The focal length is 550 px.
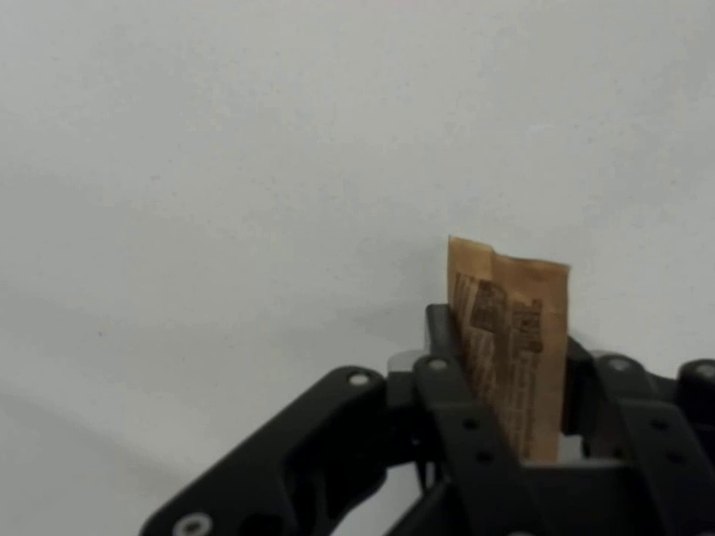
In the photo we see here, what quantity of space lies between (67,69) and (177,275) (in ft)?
0.249

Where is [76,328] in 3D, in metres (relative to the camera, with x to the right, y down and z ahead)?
(-0.101, 0.022, 0.205)

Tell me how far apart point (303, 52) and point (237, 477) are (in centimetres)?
12.5

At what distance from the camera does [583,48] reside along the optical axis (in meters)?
0.148

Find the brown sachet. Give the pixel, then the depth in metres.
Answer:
[516, 342], 0.137 metres

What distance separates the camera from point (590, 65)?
148 mm

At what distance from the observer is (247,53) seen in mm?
171

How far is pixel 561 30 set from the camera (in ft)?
0.488

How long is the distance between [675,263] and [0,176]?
22.3cm

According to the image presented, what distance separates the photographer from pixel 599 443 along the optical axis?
10.3cm

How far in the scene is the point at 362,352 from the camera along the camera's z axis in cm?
18.1

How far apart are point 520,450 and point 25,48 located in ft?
0.656

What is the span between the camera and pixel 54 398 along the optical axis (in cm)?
21.2

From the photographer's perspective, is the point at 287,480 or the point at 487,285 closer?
the point at 287,480

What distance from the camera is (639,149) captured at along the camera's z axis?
149 millimetres

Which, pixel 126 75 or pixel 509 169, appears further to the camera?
pixel 126 75

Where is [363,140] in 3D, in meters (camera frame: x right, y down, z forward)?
(0.002, -0.039, 0.167)

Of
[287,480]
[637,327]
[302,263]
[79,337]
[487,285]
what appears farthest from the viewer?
[79,337]
